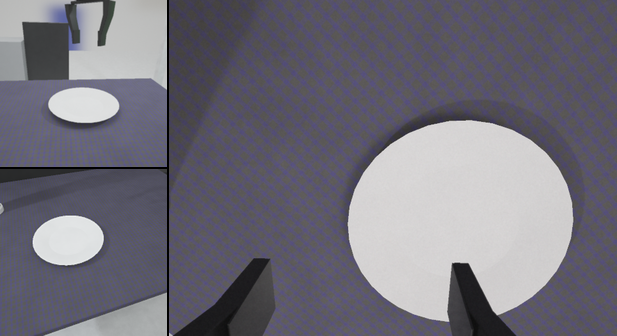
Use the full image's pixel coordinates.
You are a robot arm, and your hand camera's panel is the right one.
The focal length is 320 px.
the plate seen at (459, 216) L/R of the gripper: Right.
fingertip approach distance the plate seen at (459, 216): 0.229 metres.
